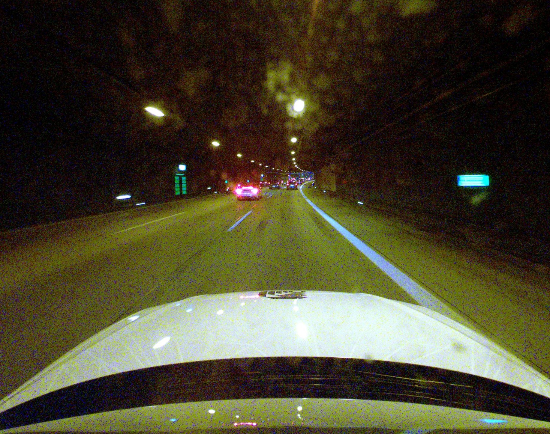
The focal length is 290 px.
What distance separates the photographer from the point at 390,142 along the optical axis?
14508mm

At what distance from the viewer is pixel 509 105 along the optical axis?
6.69 meters

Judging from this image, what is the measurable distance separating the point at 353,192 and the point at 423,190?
41.3 ft

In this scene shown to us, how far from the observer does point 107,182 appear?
57.0 feet

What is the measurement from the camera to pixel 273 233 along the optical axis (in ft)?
28.6

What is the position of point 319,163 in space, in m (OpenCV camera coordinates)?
(7.77, -9.24, 49.72)

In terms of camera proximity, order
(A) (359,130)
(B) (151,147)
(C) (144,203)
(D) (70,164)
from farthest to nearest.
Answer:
1. (B) (151,147)
2. (C) (144,203)
3. (A) (359,130)
4. (D) (70,164)

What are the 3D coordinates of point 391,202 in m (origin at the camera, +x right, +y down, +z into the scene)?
(6.12, -0.77, 15.21)

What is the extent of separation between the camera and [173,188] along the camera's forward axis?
27095 millimetres

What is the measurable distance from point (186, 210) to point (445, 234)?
482 inches

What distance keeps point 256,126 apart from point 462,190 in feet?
42.0

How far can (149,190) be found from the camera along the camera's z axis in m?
22.6

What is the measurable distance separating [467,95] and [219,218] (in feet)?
31.6

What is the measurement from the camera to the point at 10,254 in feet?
21.5

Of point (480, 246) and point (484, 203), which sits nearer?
point (480, 246)

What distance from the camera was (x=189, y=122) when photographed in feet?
52.6

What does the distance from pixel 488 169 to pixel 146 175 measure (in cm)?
2116

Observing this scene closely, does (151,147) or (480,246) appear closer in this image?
(480,246)

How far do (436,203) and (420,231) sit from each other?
9.19 ft

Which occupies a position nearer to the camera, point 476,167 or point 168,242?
point 168,242

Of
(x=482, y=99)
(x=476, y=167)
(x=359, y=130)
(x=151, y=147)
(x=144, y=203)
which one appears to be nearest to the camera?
(x=482, y=99)

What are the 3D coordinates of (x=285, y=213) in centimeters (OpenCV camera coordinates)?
(49, -18, 1360)

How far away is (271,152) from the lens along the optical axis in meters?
34.9
